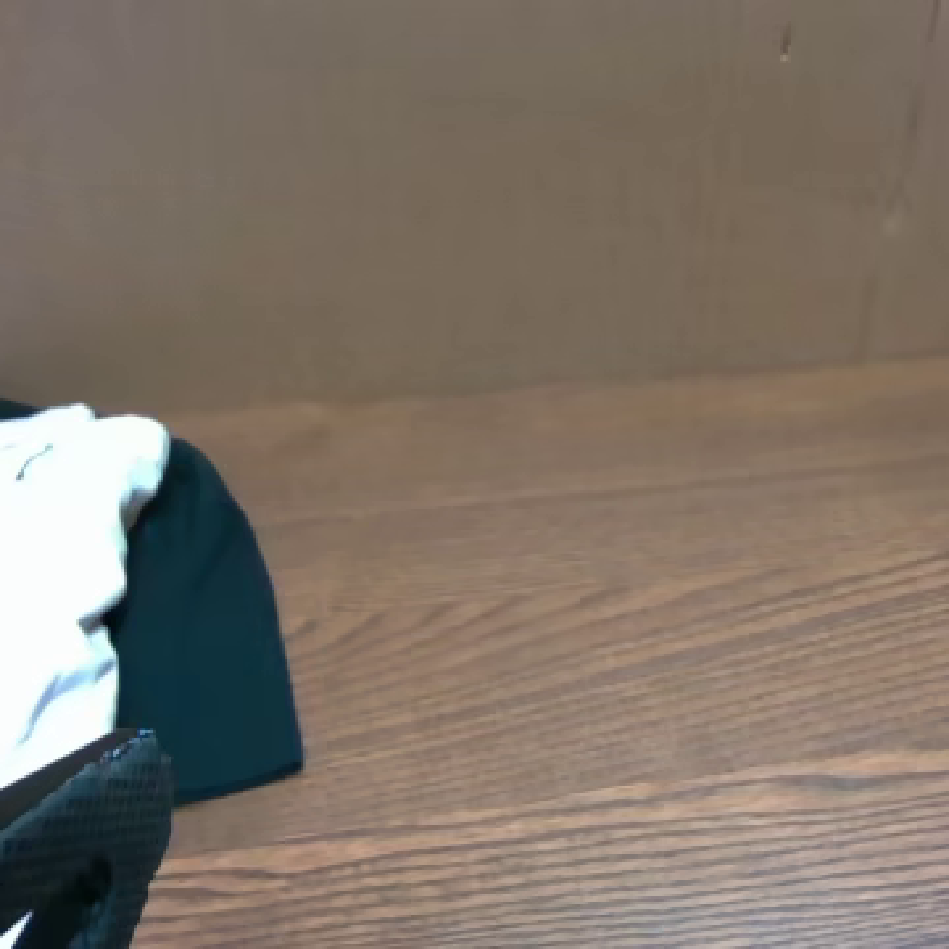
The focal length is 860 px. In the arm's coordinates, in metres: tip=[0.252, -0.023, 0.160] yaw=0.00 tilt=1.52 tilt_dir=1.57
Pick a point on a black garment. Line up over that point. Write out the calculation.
Black garment: at (196, 628)
Spot straight below the gripper: below the picture
Offset right in the picture ≈ -0.163 m
Offset up in the picture ≈ 0.220 m
Picture right, in the arm's axes = (cos(yaw), sin(yaw)) = (cos(0.00), sin(0.00)) = (1.000, 0.000)
Picture up, in the arm's axes = (-sin(yaw), cos(yaw)) = (0.000, 1.000)
Move = offset right × picture right + offset up × picture up = -0.163 × (1.000, 0.000) + 0.220 × (0.000, 1.000) = (-0.163, 0.220) m
Target = tip + move = (0.252, -0.023) + (-0.163, 0.220) = (0.089, 0.197) m
Distance to move = √((-0.163)² + 0.220²) = 0.274 m
Lined up before the move (within 0.02 m)? 0.274 ≥ 0.02, so no
